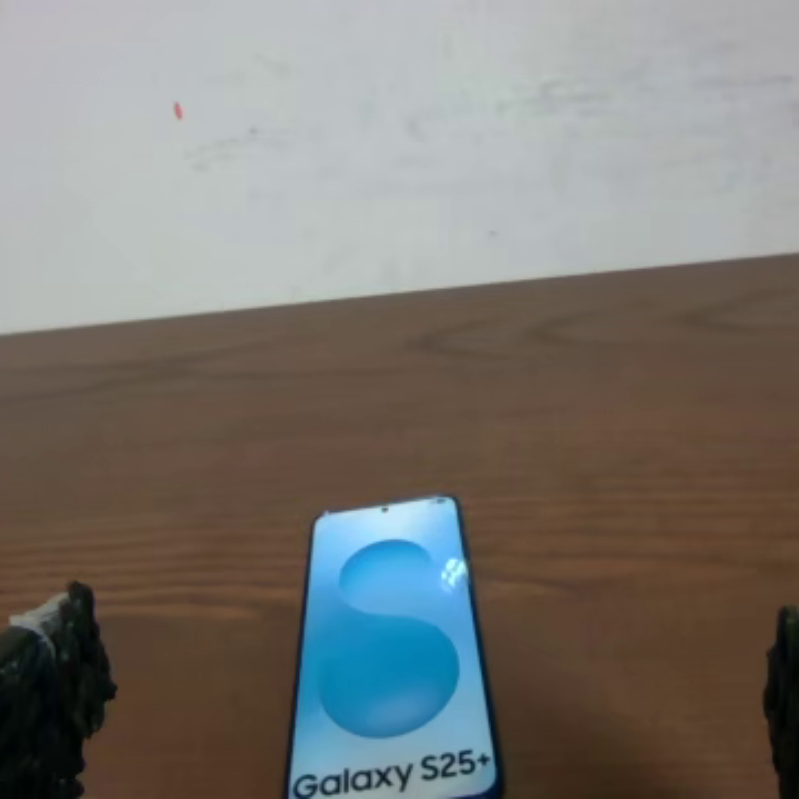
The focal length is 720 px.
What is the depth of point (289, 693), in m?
0.288
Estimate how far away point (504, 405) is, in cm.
45.3
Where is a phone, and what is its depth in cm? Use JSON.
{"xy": [396, 722], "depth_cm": 26.2}
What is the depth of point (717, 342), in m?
0.488
